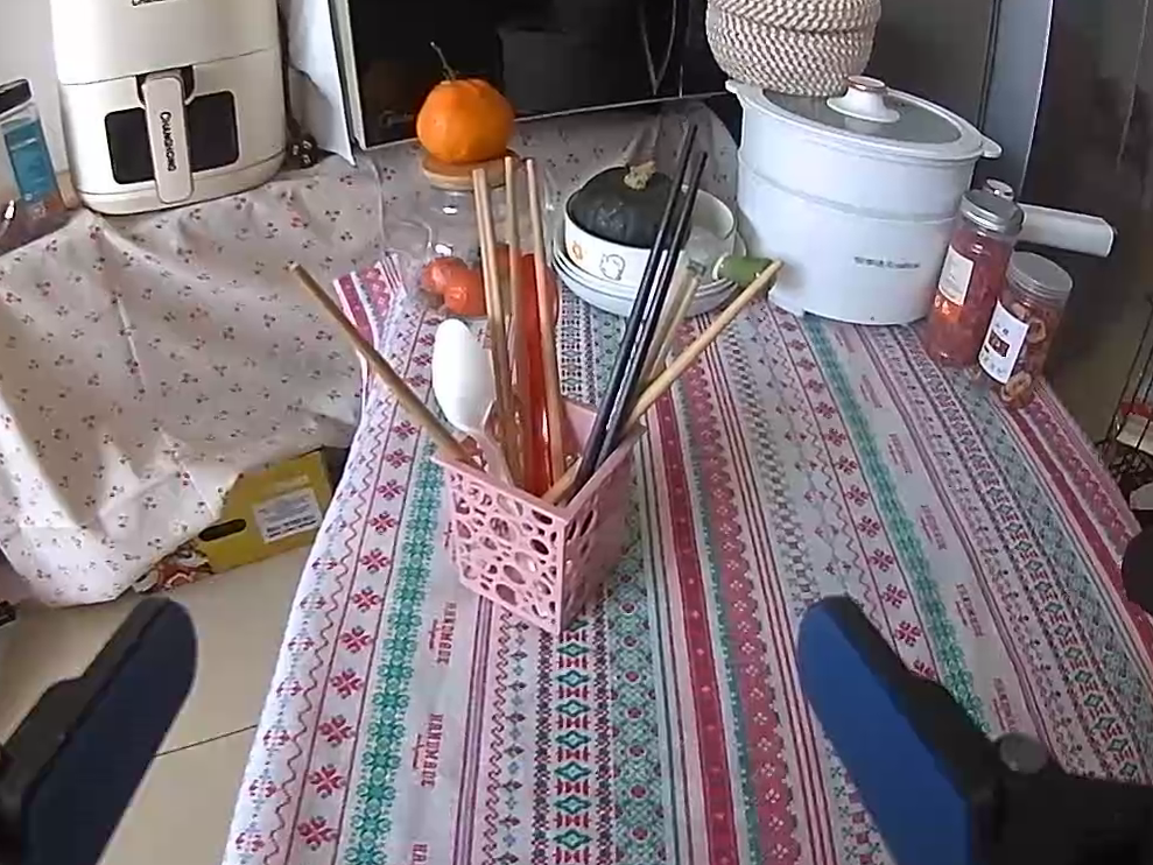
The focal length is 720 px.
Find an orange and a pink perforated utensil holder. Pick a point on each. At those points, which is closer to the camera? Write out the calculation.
Orange: pixel (464, 119), depth: about 53.3 cm
Pink perforated utensil holder: pixel (540, 533), depth: about 32.7 cm
Compare the depths: 32.7 < 53.3
Closer: pink perforated utensil holder
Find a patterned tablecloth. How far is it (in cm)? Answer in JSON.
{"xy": [642, 778], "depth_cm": 29.5}
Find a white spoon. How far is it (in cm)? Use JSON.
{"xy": [464, 389], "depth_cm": 33.4}
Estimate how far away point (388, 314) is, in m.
0.650
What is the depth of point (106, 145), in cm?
57.3
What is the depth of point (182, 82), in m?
0.526
